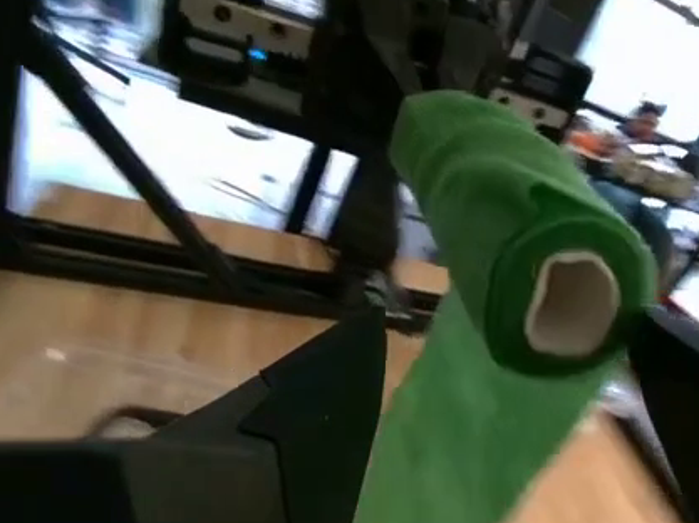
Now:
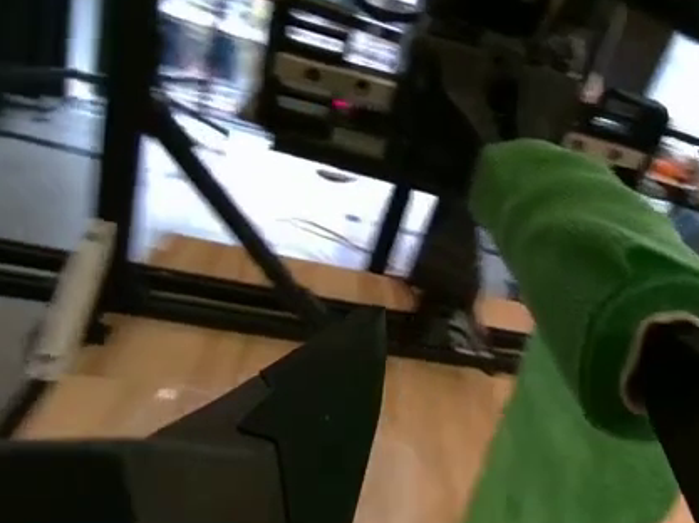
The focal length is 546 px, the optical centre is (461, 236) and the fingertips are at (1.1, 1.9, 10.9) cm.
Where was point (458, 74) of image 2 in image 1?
[380, 21]
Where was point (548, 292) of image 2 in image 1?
[458, 236]
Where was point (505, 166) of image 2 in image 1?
[424, 117]
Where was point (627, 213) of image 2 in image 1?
[536, 157]
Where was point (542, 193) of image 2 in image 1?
[458, 141]
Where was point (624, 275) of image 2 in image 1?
[529, 215]
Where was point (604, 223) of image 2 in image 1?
[512, 166]
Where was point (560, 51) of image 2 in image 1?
[486, 10]
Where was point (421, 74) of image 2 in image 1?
[340, 18]
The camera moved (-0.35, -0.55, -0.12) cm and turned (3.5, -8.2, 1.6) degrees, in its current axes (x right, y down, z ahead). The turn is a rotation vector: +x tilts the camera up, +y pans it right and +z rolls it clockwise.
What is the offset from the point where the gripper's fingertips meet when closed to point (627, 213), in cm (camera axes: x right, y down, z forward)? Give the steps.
Same point in image 1: (536, 157)
Lens distortion: small
Without the rotation = (536, 157) rotated by (-3.5, 8.2, -1.6) degrees = (615, 186)
Disparity in y = 186 - 213 = -27 px
Pixels from centre = 186 - 236 = -50 px
Depth = (focal length * move down - pixels from centre * move ahead) / disparity = (546 * (-0.55) - (-50) * (-0.12)) / (-27) = (-300.3 - 6) / (-27) = -306.3 / (-27) = 11.3 cm
Right of the camera = (x - centre x) * depth / focal length = (627 - 461) * 11.3 / 546 = 3.4 cm
Down from the camera = (y - centre y) * depth / focal length = (213 - 236) * 11.3 / 546 = -0.5 cm
From the fingertips = (right, down, depth) - fingertips = (3.4, -0.5, 11.3) - (1.1, 1.9, 10.9) = (2.3, -2.4, 0.4) cm
Is that point where the fingertips would close? no
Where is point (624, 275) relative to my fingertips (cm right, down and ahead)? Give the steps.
Same point in image 1: (529, 215)
Lens distortion: small
Without the rotation = (529, 215) rotated by (-3.5, 8.2, -1.6) degrees = (610, 245)
Disparity in y = 245 - 275 = -30 px
Pixels from centre = 245 - 236 = 9 px
Depth = (focal length * move down - pixels from centre * move ahead) / disparity = (546 * (-0.55) - 9 * (-0.12)) / (-30) = (-300.3 - (-1.08)) / (-30) = -299.22 / (-30) = 10.0 cm
Right of the camera = (x - centre x) * depth / focal length = (624 - 461) * 10.0 / 546 = 3.0 cm
Down from the camera = (y - centre y) * depth / focal length = (275 - 236) * 10.0 / 546 = 0.7 cm
From the fingertips = (right, down, depth) - fingertips = (3.0, 0.7, 10.0) - (1.1, 1.9, 10.9) = (1.9, -1.2, -0.9) cm
Is that point where the fingertips would close? maybe
